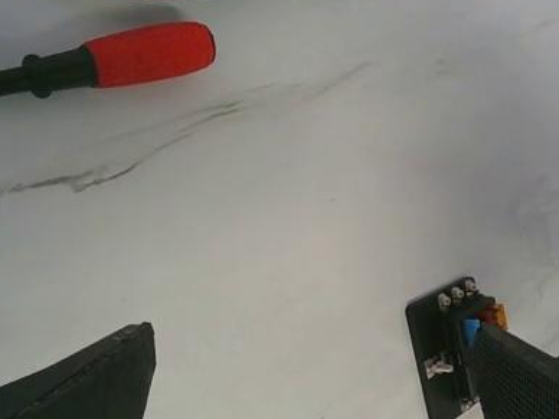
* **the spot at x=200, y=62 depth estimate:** 0.262 metres
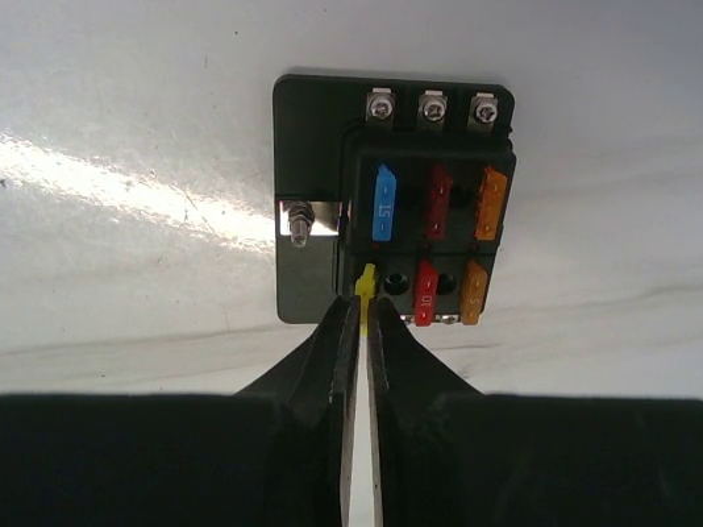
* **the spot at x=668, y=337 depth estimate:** 0.210 metres
